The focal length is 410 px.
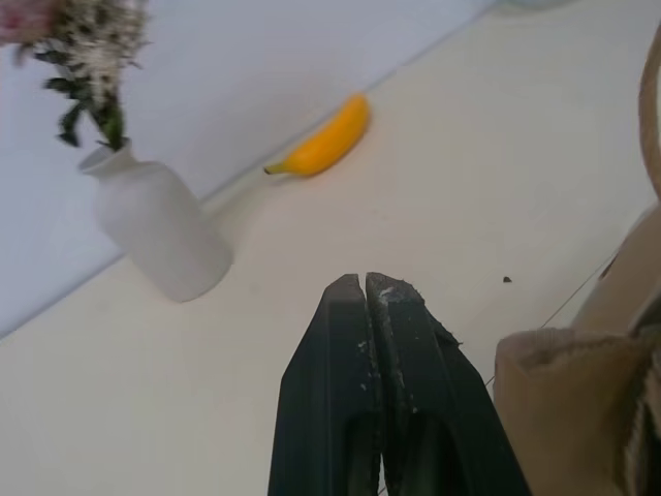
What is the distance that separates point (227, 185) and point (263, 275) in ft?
0.689

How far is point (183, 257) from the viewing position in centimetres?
37.7

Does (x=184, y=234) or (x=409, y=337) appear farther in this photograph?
(x=184, y=234)

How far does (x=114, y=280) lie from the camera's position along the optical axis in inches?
18.80

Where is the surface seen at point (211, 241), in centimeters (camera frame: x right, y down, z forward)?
(-11.7, -0.9, 39.7)

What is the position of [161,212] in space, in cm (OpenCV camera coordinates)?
(-14.7, -3.3, 35.2)

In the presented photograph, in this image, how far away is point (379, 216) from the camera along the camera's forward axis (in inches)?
14.90

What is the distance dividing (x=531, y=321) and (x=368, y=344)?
0.213m

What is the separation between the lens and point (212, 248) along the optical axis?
0.397 metres

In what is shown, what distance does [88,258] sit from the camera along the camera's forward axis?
1.627ft

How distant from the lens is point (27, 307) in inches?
18.94

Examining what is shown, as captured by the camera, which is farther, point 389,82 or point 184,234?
point 389,82

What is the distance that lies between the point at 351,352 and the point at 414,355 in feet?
0.033

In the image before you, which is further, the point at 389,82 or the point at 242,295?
the point at 389,82

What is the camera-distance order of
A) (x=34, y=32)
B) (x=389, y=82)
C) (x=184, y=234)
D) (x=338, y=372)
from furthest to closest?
(x=389, y=82), (x=184, y=234), (x=34, y=32), (x=338, y=372)

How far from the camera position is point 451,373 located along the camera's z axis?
0.063 metres

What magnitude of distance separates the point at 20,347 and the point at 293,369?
517 millimetres

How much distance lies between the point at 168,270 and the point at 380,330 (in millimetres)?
343

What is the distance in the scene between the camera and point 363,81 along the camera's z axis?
1.953 feet

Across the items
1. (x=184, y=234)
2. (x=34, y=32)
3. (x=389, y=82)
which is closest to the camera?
(x=34, y=32)

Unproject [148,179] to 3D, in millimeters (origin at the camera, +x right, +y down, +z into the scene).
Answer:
(-155, -60, 343)

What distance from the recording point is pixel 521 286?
26.5 centimetres
